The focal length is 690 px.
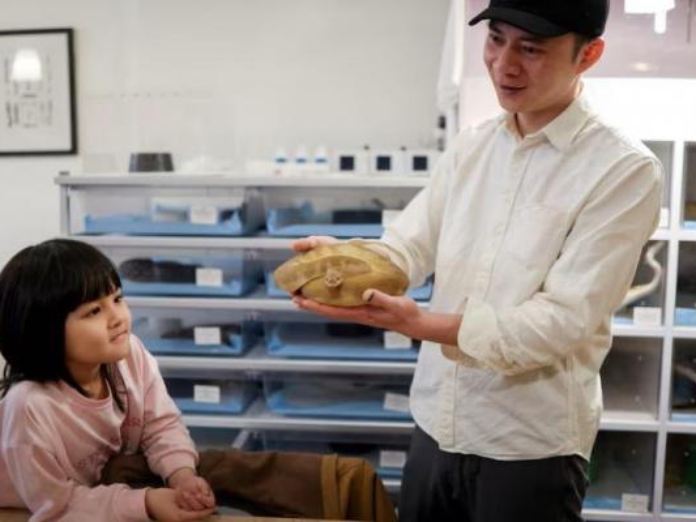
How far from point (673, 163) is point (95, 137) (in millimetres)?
1885

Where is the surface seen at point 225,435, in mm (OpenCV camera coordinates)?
(-391, 556, 2212)

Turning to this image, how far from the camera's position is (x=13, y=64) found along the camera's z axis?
8.24 feet

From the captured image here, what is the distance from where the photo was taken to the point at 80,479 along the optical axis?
115cm

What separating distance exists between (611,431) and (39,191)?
215 cm

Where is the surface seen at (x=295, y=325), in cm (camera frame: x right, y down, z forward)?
(-16, 20, 218)

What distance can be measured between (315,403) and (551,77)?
136 cm

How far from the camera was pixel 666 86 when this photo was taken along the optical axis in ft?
5.83

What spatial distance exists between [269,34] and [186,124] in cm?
44

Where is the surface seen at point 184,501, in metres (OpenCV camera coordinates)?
(-0.25, 0.37, 1.05)

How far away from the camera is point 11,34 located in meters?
2.50

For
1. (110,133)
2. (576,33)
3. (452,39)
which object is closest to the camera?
(576,33)

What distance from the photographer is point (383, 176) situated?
6.60ft

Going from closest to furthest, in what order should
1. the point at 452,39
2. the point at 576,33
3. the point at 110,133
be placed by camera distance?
the point at 576,33 < the point at 452,39 < the point at 110,133

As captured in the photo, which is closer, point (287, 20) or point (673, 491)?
point (673, 491)

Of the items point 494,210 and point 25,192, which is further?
point 25,192

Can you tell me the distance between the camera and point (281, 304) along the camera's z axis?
6.51ft

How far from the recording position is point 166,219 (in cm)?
205

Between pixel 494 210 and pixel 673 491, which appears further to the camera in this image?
pixel 673 491

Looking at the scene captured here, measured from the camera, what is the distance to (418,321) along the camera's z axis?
1011 mm

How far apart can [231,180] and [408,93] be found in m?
0.80

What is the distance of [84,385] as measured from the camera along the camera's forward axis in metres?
1.21

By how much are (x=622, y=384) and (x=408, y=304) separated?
50.9 inches
